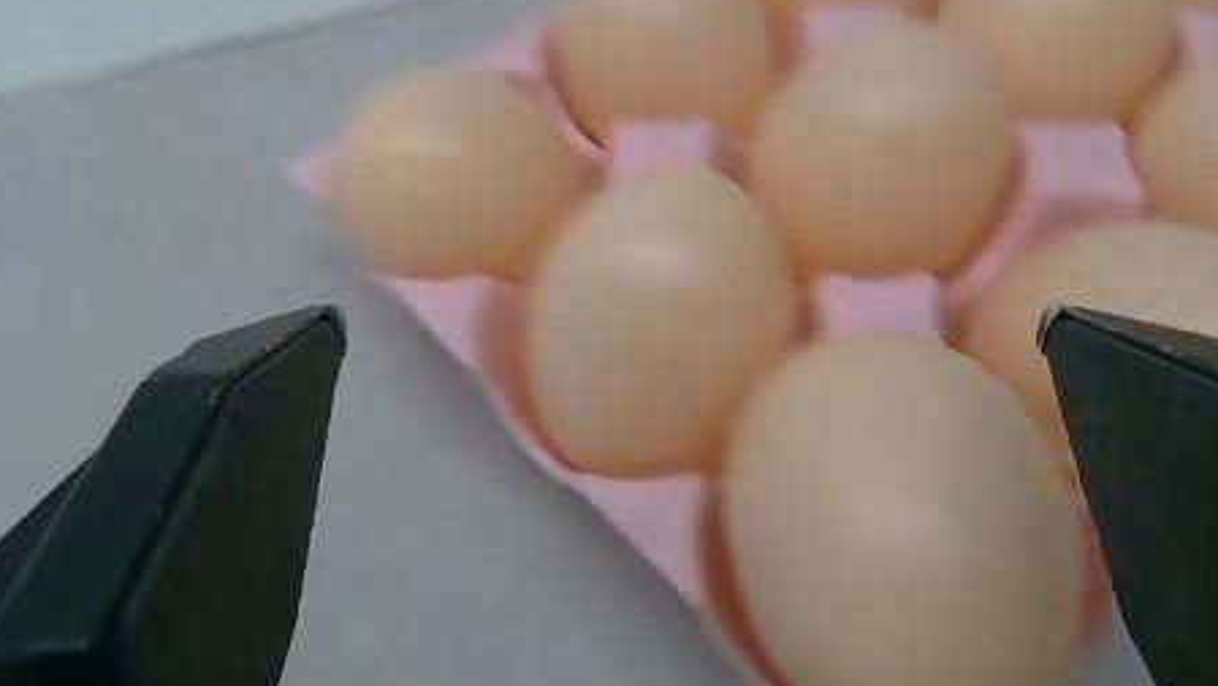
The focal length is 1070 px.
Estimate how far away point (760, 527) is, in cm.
12.6
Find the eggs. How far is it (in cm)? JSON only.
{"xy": [901, 540], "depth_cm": 11.3}
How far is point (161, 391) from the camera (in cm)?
7.6
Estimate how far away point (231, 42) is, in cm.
25.1
